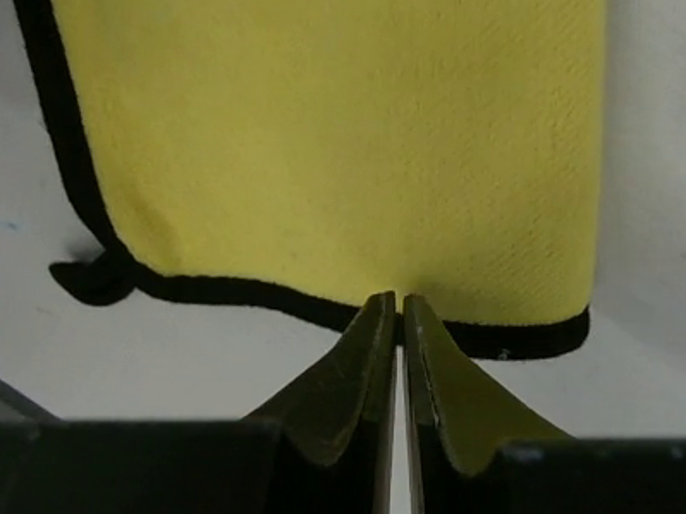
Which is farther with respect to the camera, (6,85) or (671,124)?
(6,85)

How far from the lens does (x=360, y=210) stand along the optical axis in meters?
0.17

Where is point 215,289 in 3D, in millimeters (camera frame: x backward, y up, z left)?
(-208, -10, 38)

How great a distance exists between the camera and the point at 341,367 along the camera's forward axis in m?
0.10

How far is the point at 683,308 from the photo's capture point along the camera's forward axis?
6.70 inches

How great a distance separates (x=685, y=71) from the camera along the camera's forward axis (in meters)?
0.14

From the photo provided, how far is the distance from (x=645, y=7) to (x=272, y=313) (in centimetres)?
14.2

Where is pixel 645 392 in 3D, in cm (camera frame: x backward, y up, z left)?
(-18.8, -3.9, -8.7)

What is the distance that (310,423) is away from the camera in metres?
0.08

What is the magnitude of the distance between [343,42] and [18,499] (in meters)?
0.13

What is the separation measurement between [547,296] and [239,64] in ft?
0.31

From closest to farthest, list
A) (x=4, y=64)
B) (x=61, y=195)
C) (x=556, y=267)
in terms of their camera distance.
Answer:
(x=556, y=267)
(x=4, y=64)
(x=61, y=195)

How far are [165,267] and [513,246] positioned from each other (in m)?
0.11

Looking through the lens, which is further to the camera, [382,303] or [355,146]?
[355,146]

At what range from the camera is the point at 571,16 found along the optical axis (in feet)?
0.43

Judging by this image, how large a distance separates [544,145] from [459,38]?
0.03 meters

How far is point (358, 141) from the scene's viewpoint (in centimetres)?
16.1

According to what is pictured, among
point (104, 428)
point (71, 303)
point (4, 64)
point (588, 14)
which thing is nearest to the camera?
point (104, 428)

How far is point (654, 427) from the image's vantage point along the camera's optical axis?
0.19 metres

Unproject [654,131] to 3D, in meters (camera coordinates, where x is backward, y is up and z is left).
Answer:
(-0.150, 0.029, -0.072)

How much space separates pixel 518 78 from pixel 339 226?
0.196 feet

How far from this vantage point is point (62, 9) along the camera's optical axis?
181 mm

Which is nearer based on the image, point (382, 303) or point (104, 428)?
point (104, 428)
